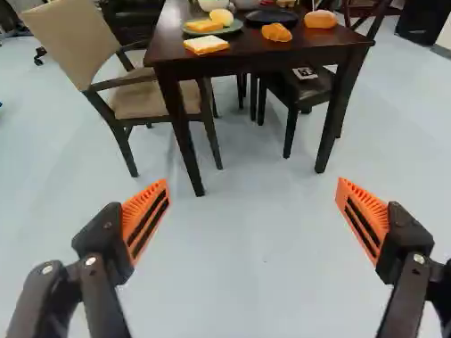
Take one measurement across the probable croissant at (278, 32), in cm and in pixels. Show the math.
Physical size ~ 11.1 cm
Edges: (261, 32), (291, 32)
Size in pixels = 291 - 261 = 30 px
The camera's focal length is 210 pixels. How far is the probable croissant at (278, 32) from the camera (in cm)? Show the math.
Distance = focal length * physical size / size in pixels = 210 * 11.1 / 30 = 77.7 cm
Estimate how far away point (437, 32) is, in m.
2.822
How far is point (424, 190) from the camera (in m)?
1.193
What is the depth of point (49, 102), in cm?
188.7
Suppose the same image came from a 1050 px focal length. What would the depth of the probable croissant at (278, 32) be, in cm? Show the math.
Distance = focal length * physical size / size in pixels = 1050 * 11.1 / 30 = 388.5 cm
